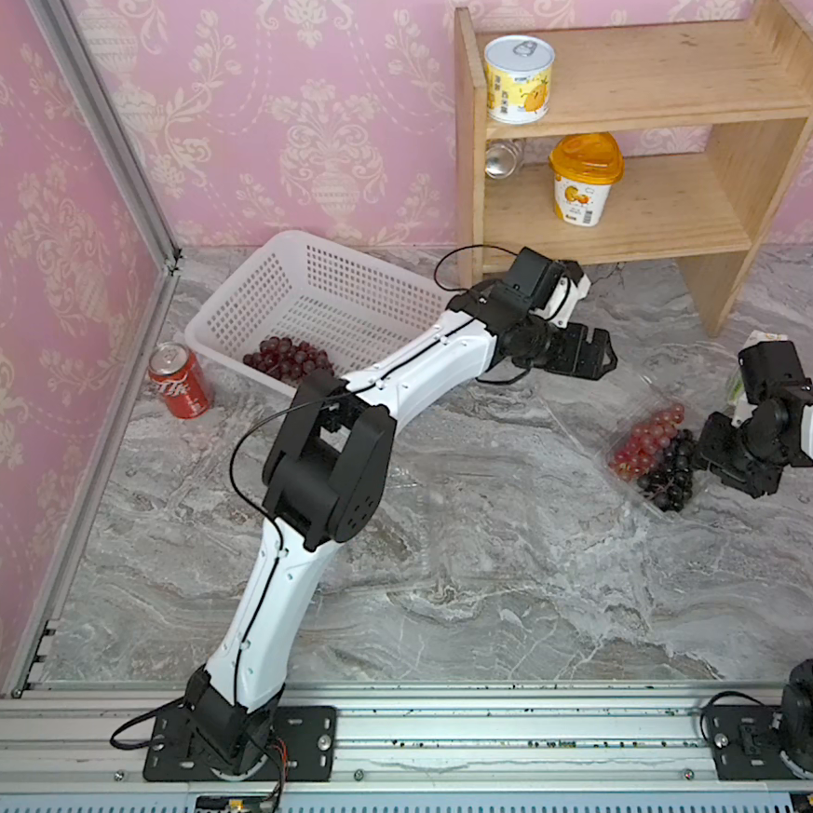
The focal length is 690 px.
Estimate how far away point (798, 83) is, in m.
0.796
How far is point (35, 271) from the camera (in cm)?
90.7
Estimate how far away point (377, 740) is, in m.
0.772
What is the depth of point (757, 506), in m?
0.931
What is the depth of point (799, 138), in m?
0.814
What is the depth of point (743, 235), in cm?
95.5
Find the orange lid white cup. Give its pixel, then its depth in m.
(584, 167), 0.895 m
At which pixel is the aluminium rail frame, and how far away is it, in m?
(630, 762), 0.745 m
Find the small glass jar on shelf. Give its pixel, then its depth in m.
(503, 156), 0.965 m
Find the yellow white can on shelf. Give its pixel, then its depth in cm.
(518, 68), 71.6 cm
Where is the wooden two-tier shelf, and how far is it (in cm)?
(678, 146), 110.0 cm
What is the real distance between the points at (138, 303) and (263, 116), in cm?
39.9
